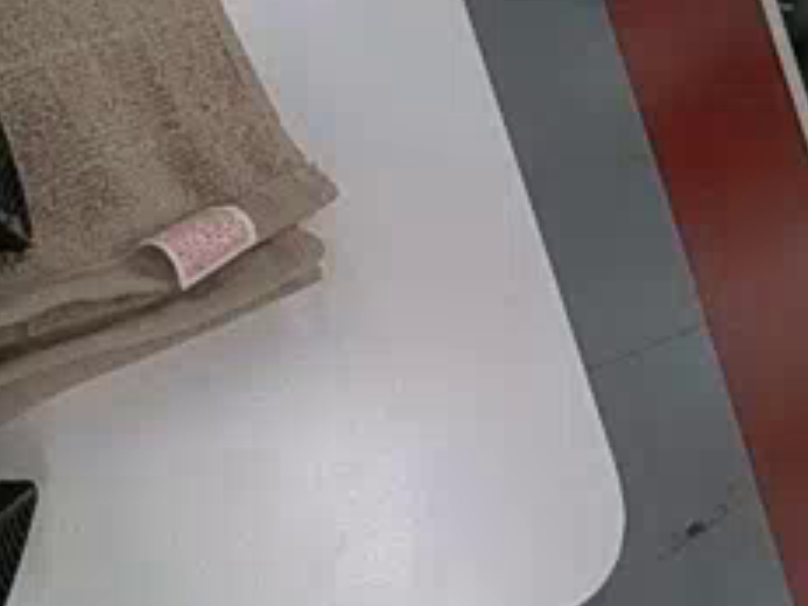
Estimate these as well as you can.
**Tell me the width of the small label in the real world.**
17 millimeters.

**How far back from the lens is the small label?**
217 millimeters.

